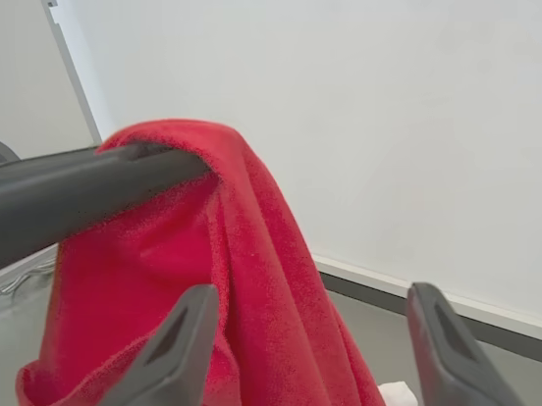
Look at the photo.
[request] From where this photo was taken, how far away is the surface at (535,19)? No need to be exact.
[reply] roughly 50 centimetres
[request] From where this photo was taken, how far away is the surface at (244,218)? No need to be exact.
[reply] roughly 14 centimetres
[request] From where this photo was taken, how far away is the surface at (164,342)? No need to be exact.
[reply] roughly 9 centimetres
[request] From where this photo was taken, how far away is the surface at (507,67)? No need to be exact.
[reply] roughly 53 centimetres
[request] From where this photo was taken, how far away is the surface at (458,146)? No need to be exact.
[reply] roughly 60 centimetres
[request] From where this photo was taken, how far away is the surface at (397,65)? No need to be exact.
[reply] roughly 63 centimetres
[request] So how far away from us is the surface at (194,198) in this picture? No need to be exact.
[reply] roughly 15 centimetres
